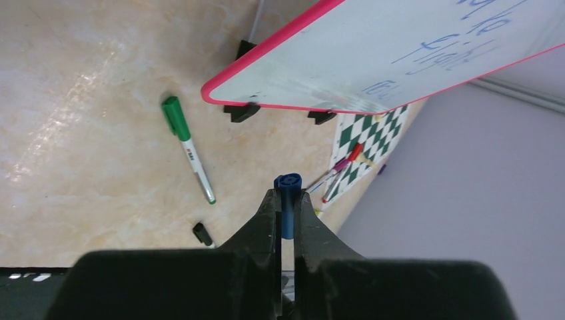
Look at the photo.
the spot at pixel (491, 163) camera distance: 74.7cm
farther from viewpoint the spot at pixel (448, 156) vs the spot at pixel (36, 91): the spot at pixel (448, 156)
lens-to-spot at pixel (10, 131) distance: 17.1cm
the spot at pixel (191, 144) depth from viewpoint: 26.4cm
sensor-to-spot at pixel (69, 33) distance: 16.9cm
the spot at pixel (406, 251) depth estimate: 76.6cm
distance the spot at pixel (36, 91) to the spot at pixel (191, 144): 11.6cm
